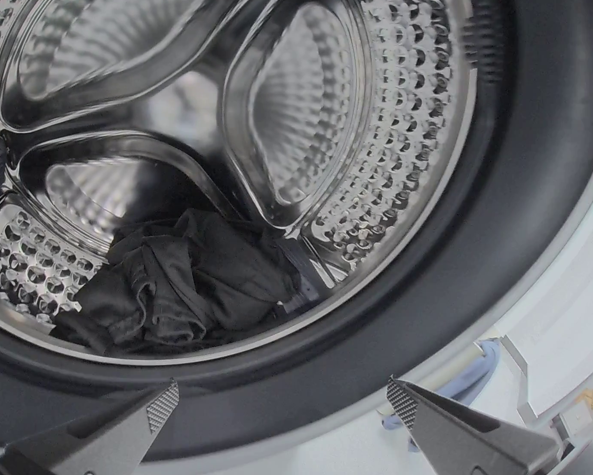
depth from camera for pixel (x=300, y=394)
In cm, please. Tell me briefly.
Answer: It's about 13.2 centimeters away.
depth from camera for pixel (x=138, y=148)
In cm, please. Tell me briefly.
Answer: It's about 21.7 centimeters away.
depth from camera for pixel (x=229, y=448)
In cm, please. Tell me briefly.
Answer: It's about 9.7 centimeters away.
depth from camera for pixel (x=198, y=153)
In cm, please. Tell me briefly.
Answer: It's about 24.9 centimeters away.
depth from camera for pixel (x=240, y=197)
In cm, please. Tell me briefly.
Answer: It's about 31.0 centimeters away.
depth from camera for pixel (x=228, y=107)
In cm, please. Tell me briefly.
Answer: It's about 22.9 centimeters away.
